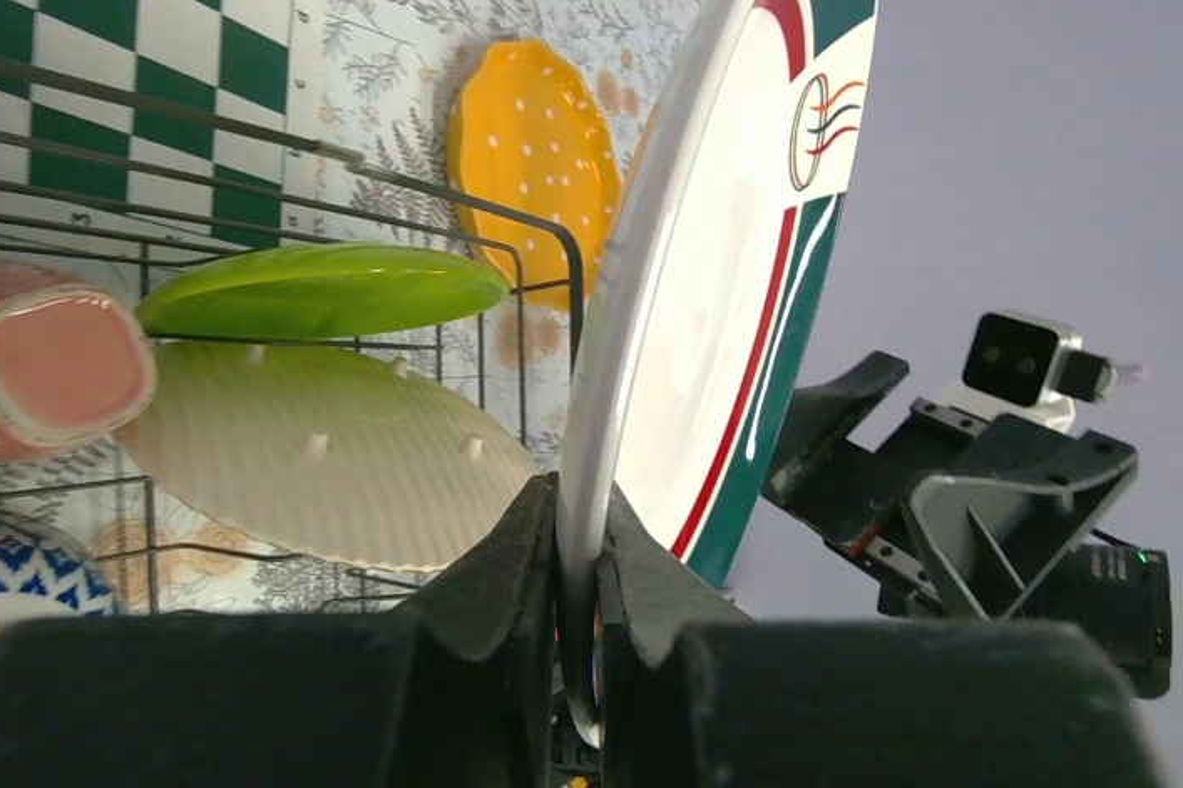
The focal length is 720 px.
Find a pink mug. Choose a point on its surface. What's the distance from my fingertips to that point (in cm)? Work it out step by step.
Where the fingertips would meet: at (573, 485), depth ≈ 14.9 cm
Pink mug: at (10, 353), depth ≈ 18.8 cm
Forward = object depth - fingertip depth = 18.8 - 14.9 = 3.9 cm
Right of the fingertips ≈ -14.9 cm
Down from the fingertips ≈ -2.9 cm
Straight-line distance = √(forward² + right² + down²) = √(3.9² + (-14.9)² + (-2.9)²) = 15.7 cm
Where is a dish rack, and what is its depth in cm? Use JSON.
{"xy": [169, 253], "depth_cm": 32.8}
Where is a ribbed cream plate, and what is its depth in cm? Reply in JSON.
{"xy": [312, 444], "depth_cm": 25.4}
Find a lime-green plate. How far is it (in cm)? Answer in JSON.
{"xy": [238, 307], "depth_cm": 27.2}
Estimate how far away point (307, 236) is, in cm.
38.4
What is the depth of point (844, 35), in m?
0.195
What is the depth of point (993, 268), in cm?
71.7
